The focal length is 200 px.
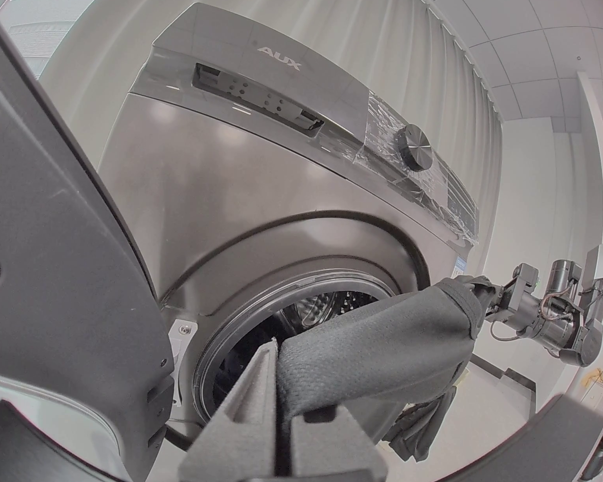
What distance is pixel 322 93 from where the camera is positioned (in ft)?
0.544

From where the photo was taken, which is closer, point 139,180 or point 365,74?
point 139,180

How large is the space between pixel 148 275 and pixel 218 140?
115 millimetres

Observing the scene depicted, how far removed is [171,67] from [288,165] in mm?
133

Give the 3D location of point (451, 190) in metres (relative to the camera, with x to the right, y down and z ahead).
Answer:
(0.247, -0.081, 0.289)

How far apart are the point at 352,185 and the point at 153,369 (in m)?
0.231

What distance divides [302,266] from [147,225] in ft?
0.493

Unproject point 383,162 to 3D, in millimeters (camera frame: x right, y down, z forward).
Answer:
(90, -84, 208)

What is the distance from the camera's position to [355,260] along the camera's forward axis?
244mm

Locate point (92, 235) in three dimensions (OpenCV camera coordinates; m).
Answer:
(-0.070, -0.002, 0.048)

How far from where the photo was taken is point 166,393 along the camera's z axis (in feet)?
0.401

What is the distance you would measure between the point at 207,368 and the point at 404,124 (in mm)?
372

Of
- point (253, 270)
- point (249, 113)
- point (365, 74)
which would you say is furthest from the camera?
point (365, 74)

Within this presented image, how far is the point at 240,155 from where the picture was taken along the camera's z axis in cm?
15.4

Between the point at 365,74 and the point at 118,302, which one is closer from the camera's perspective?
the point at 118,302

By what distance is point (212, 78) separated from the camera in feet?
0.419

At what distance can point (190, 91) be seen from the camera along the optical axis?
4.94 inches

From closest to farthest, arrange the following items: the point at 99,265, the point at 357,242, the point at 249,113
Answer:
1. the point at 99,265
2. the point at 249,113
3. the point at 357,242

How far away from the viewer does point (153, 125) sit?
0.120 metres

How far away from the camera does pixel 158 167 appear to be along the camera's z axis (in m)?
0.129

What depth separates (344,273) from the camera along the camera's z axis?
0.231 m

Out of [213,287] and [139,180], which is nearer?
[139,180]

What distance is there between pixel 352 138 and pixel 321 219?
0.085 m
